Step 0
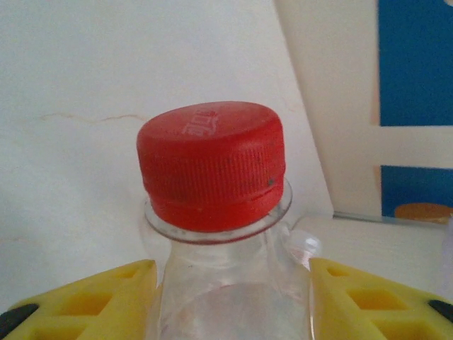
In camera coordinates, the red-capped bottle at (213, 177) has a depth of 5.9 cm.
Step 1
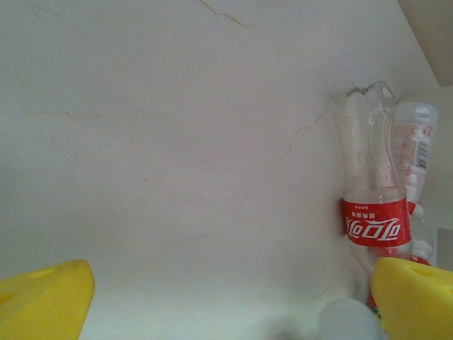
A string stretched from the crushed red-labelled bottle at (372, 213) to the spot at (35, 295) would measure 28.1 cm.
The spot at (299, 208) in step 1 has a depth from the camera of 25.8 cm.
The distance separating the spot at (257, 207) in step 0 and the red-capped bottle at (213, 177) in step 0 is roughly 1.3 cm.
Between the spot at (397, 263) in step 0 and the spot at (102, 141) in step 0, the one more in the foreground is the spot at (102, 141) in step 0.
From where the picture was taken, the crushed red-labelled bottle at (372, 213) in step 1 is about 27.4 cm away.
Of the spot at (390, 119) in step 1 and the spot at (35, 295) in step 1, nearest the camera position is the spot at (35, 295) in step 1.
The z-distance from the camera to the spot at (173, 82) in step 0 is 23.2 cm.
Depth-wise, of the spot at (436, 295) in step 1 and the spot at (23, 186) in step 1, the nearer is the spot at (436, 295) in step 1.
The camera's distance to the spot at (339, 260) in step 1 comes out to 30.5 cm.
